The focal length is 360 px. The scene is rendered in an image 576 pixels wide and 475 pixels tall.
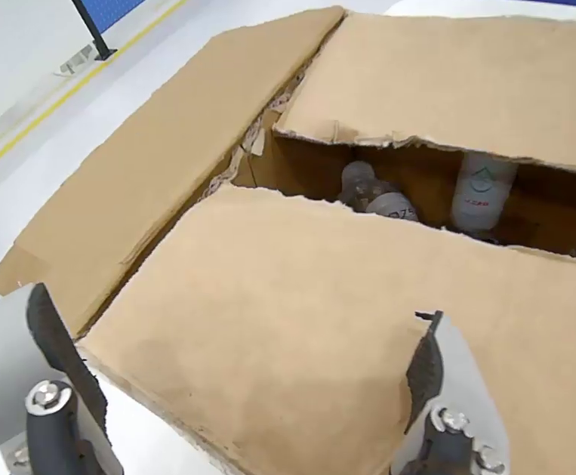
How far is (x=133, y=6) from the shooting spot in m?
2.711

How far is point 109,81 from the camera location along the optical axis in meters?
2.355

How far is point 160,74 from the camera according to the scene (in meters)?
2.241

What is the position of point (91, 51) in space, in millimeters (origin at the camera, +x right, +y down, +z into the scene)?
(-1387, -1325, 2592)

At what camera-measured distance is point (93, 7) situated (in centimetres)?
247.8

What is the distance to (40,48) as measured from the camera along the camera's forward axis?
2.263m

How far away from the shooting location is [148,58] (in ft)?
7.980

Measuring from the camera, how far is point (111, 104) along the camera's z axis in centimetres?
215.0

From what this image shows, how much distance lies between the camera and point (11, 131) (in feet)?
7.442

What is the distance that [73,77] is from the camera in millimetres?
2547
